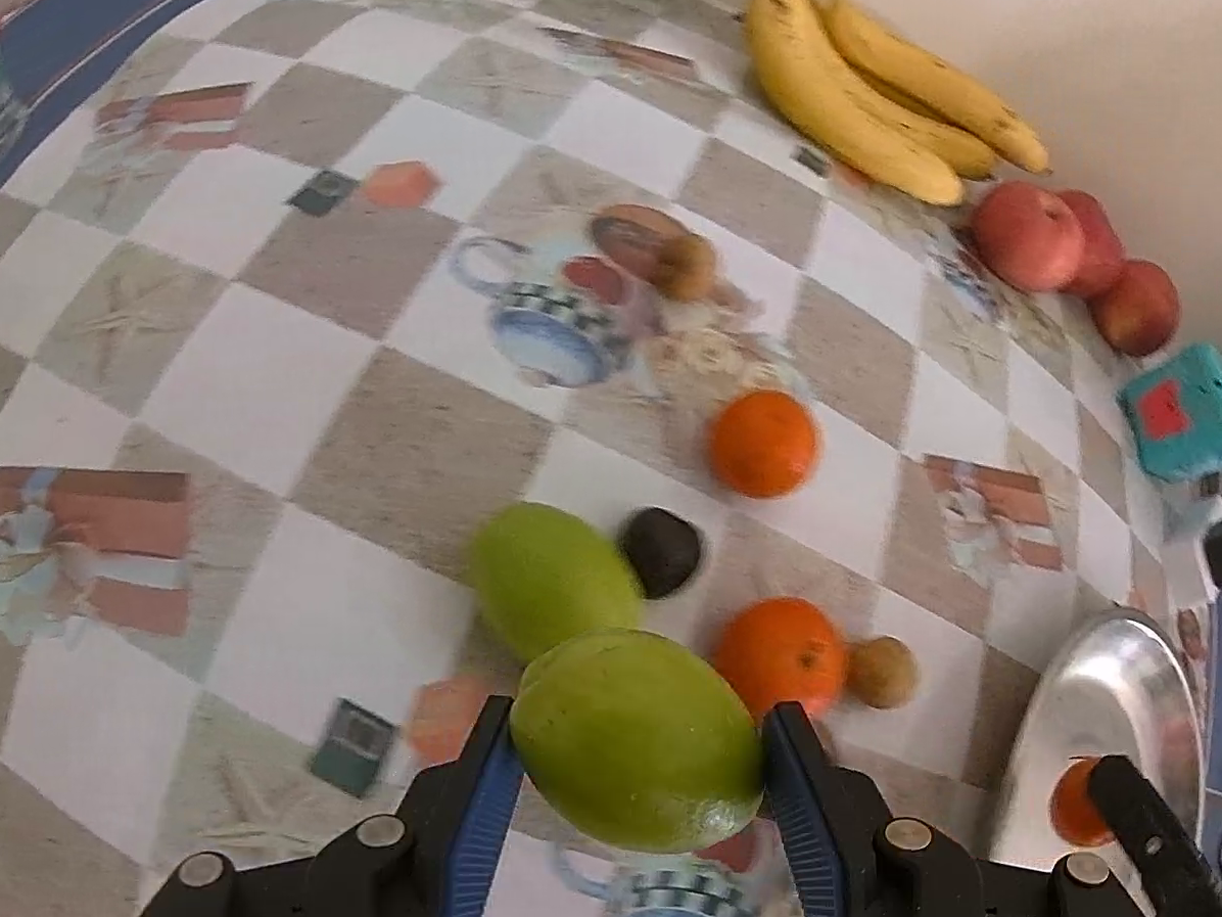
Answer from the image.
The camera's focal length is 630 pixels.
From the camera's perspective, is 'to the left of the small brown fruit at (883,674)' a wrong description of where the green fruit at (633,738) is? no
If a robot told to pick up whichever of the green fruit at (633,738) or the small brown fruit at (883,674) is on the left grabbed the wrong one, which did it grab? the small brown fruit
